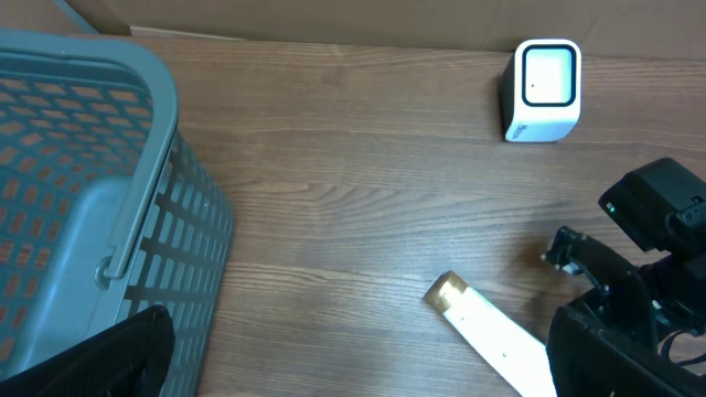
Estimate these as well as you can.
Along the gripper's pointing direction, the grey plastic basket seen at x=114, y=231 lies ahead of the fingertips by 130 millimeters.
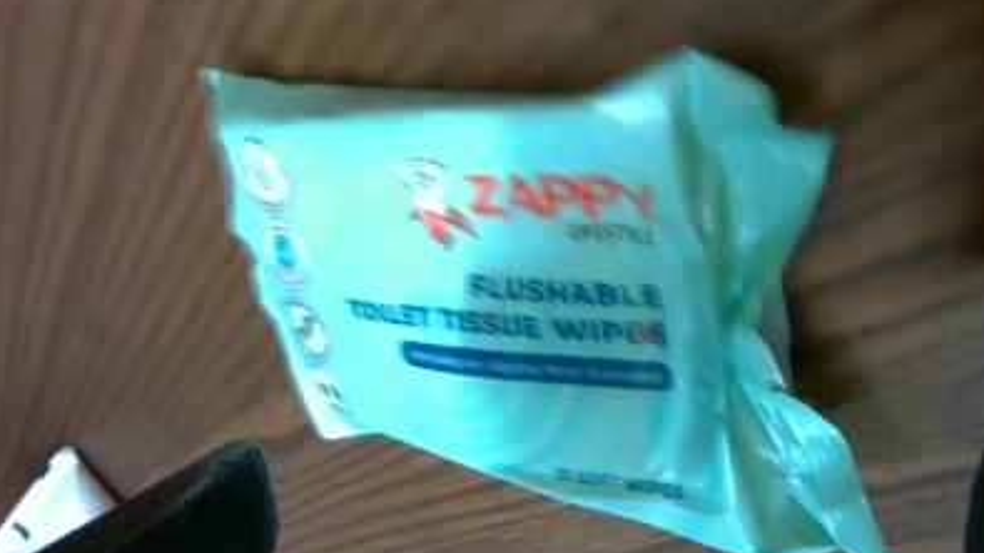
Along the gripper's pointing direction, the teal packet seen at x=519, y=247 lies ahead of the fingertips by 34 millimeters.
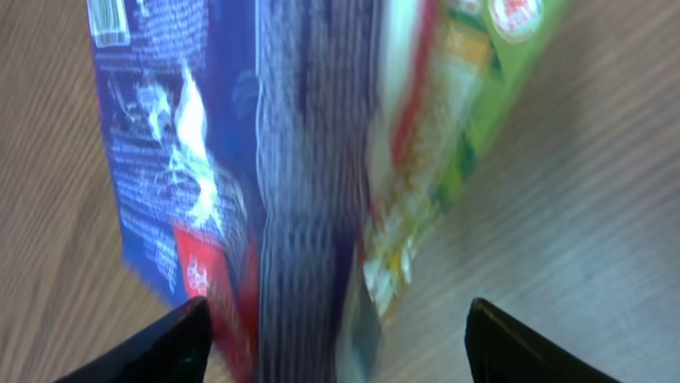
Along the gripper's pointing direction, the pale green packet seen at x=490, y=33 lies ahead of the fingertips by 35 millimeters.
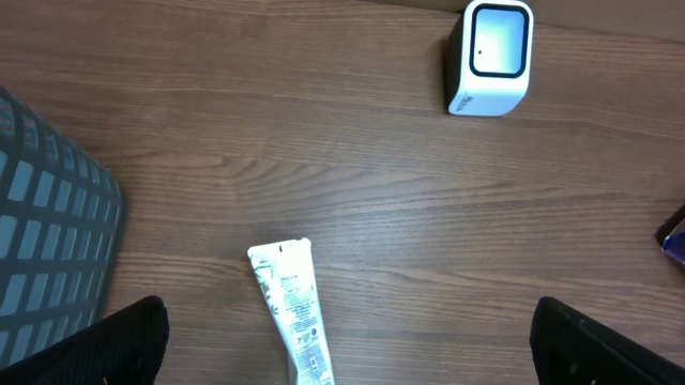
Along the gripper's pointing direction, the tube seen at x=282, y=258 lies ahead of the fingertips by 245 millimeters.
